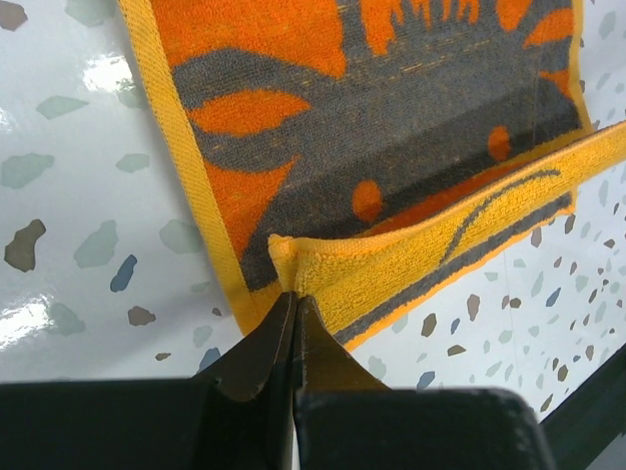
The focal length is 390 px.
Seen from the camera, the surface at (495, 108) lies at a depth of twenty-two centimetres.
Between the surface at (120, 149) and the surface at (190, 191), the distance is three centimetres.
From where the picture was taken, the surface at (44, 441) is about three centimetres away.
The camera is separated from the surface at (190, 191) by sixteen centimetres.
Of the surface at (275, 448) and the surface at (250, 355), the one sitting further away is the surface at (250, 355).
